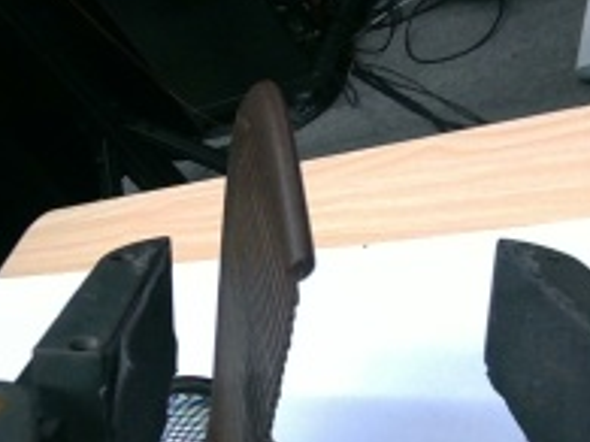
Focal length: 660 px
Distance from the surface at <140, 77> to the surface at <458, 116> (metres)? Best guess: 0.71 meters.
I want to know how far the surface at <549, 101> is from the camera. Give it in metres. Estimated at 1.29 meters.
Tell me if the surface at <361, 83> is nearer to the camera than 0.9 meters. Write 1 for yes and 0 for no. 0
